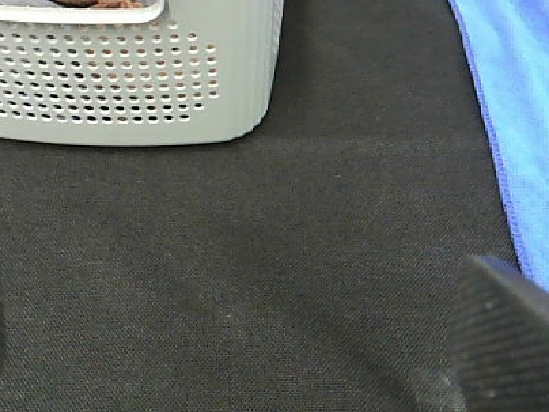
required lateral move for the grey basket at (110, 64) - left
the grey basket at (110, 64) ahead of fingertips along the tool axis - 29.1 cm
